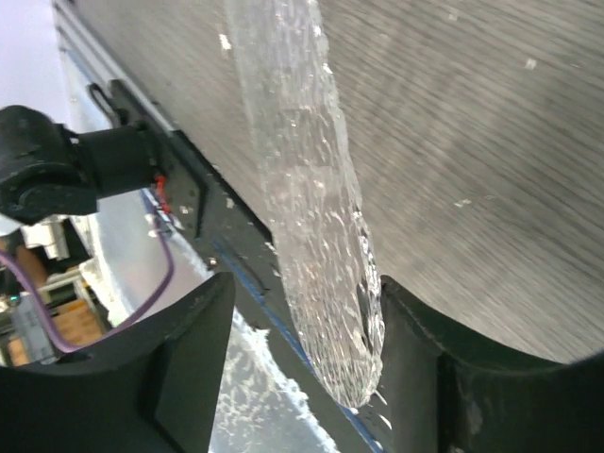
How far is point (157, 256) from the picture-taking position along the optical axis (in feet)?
1.744

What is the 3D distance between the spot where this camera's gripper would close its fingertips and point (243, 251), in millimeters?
197

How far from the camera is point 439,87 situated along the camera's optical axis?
0.161 meters

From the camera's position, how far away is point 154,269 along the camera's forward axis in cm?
56.5

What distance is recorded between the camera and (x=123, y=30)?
1.311 feet

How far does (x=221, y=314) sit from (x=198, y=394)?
30mm

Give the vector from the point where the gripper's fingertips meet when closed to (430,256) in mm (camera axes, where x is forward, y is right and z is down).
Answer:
(41, 61, -6)

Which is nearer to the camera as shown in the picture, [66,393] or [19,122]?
[66,393]

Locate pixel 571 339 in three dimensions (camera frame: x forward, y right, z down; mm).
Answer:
(150, 102, 42)

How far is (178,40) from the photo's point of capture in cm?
31.7

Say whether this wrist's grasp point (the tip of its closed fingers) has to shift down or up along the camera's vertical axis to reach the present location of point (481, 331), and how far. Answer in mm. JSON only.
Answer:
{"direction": "down", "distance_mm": 27}

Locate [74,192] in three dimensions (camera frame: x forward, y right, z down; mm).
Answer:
(338, -188, -28)

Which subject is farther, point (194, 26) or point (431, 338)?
point (194, 26)

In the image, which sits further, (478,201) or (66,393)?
(478,201)

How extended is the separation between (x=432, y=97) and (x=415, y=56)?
0.018 meters

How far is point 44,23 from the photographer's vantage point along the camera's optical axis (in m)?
0.555

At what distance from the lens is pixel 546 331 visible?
0.157m

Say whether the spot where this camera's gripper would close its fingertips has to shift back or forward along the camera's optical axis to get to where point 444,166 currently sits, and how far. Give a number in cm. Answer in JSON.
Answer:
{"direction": "forward", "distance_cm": 2.1}

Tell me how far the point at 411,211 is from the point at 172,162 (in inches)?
10.05

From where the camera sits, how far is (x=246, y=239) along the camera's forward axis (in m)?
0.329

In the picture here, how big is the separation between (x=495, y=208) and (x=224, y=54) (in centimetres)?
20.2

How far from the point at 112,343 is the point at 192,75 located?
0.907ft

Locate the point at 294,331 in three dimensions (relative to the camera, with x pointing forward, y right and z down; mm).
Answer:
(313, -5, 81)

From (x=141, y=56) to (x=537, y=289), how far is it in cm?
37.9

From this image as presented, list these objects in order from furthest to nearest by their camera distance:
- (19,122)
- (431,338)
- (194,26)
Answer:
(19,122) → (194,26) → (431,338)

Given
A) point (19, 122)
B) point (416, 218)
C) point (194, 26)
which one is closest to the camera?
point (416, 218)

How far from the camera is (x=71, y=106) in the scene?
64.4cm
